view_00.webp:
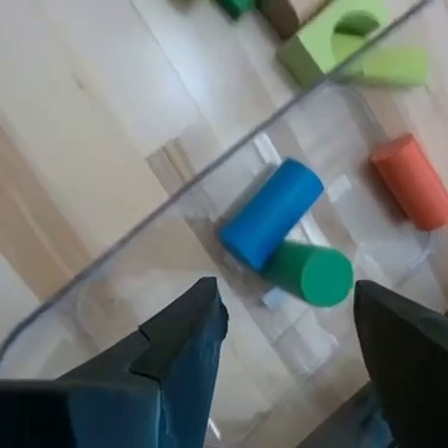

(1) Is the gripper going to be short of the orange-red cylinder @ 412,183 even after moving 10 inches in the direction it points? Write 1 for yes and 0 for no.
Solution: 0
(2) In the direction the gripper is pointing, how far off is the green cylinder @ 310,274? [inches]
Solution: 3.1
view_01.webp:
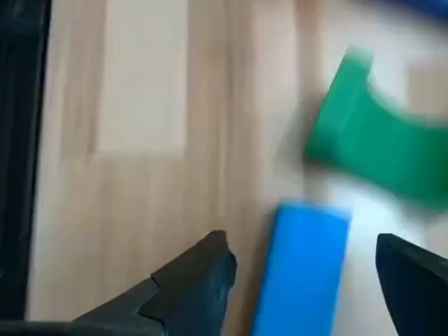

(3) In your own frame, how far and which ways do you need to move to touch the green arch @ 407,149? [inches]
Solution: right by 1.4 / up by 0.9 / forward by 1.1
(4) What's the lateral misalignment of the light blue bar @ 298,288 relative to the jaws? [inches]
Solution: left by 0.1
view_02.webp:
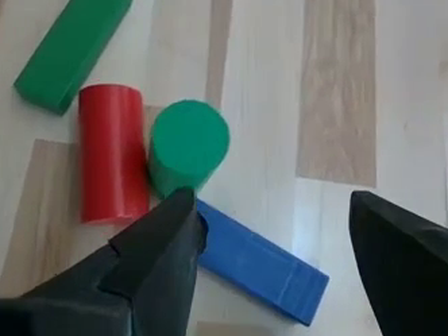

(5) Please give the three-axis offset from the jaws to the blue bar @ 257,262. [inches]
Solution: left by 0.1 / down by 2.7 / forward by 2.7
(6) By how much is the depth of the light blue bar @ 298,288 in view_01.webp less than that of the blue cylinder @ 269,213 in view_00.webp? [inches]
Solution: 4.2
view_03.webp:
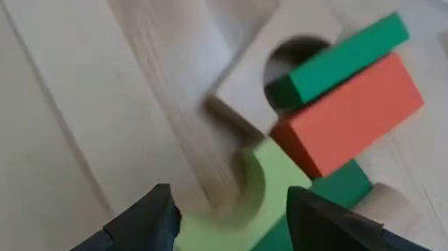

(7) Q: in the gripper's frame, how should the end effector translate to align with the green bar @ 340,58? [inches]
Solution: right by 2.0 / up by 1.4
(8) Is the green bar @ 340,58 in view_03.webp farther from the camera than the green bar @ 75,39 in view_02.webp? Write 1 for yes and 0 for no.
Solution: 0
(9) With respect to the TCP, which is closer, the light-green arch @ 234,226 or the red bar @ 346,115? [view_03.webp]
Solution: light-green arch
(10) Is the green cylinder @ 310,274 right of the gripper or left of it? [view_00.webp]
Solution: right
